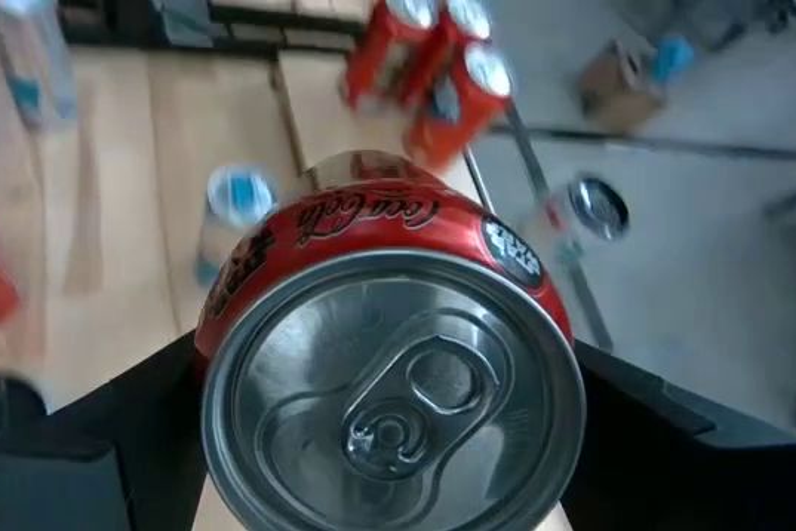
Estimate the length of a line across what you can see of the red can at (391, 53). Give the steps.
True size ≈ 4.9 cm
Edge pixels: (363, 39), (408, 62)
Size in pixels = √((408 - 363)² + (62 - 39)²) = 51 px
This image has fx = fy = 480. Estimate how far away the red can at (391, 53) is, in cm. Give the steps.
Distance from the camera = focal length · true size / size in pixels = 480 · 4.9 / 51 = 46.1 cm
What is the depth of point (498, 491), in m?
0.074
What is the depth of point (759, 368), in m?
1.887
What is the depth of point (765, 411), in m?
1.798
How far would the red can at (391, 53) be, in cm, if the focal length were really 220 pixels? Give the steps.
Distance from the camera = focal length · true size / size in pixels = 220 · 4.9 / 51 = 21.1 cm
